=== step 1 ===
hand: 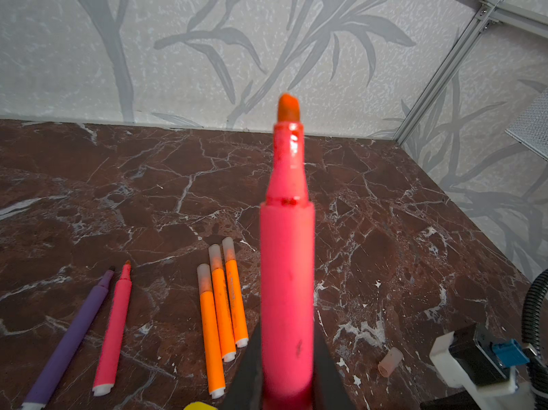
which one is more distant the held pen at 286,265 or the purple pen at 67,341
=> the purple pen
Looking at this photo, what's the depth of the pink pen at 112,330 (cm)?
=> 24.0 cm
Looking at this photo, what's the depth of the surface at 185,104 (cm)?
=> 50.3 cm
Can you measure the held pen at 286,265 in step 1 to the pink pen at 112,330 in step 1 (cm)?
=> 26.4 cm
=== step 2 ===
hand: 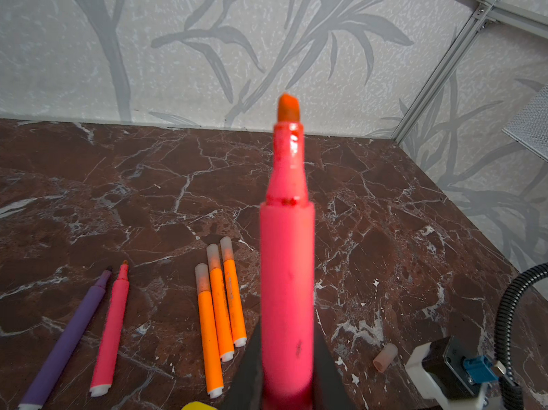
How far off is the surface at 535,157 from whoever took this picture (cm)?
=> 50.5 cm
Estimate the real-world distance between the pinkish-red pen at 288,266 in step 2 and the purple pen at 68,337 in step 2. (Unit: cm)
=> 27.8 cm
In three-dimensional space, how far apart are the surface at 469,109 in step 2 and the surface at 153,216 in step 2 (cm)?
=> 81.5 cm
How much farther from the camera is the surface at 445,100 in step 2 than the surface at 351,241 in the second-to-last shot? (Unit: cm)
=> 24.9 cm
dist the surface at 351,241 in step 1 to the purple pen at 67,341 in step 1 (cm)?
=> 38.7 cm
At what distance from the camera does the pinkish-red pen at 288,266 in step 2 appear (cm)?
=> 6.0 cm
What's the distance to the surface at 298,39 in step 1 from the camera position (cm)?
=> 48.5 cm
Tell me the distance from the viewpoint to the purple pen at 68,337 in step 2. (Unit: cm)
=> 23.0 cm
